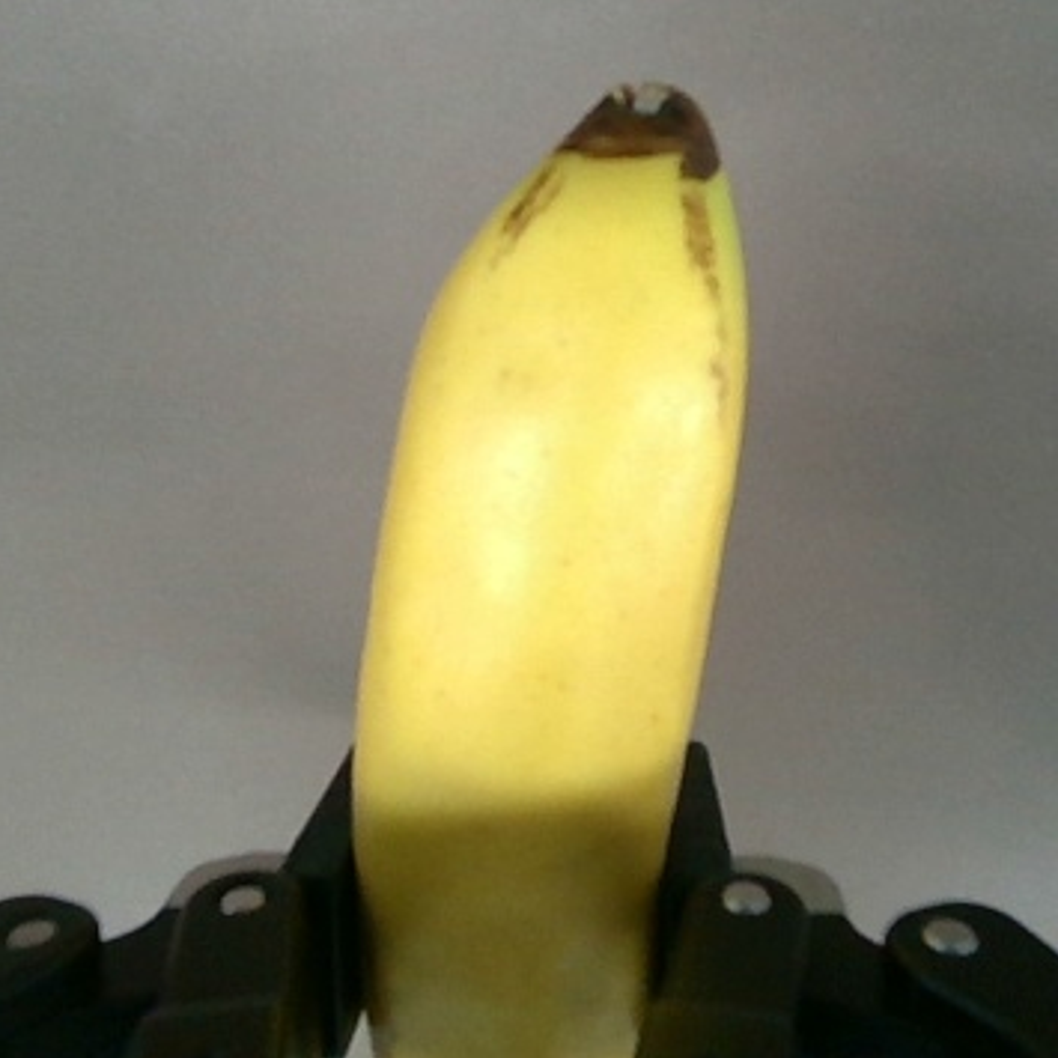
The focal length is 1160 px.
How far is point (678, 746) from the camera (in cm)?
12.4
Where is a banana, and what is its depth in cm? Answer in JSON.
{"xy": [564, 469], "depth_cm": 10.8}
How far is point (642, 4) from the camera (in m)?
0.267
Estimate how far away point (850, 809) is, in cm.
35.4
